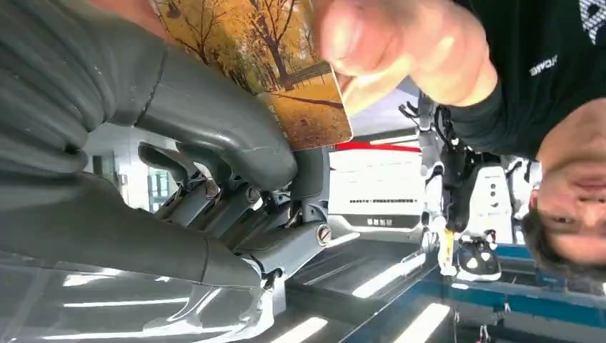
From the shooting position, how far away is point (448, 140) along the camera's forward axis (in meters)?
1.690

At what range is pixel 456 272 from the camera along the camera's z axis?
1706 millimetres
